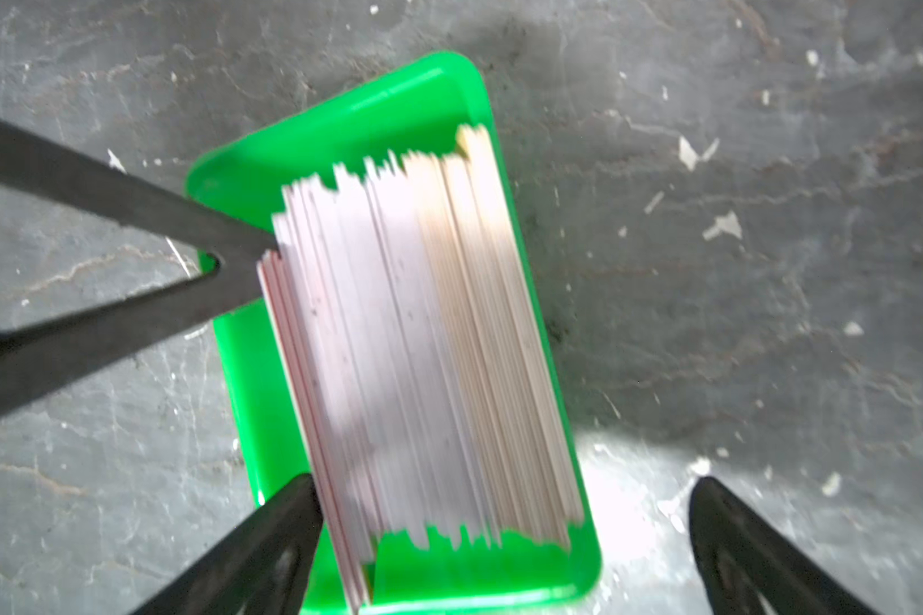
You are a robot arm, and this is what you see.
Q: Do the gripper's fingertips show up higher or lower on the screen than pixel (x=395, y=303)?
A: Lower
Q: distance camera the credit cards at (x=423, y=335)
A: 9.1cm
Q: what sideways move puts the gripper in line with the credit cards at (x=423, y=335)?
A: Left by 1.9cm
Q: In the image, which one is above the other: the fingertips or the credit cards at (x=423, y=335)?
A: The credit cards at (x=423, y=335)
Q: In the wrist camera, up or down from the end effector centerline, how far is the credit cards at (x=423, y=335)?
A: Up by 3.5cm
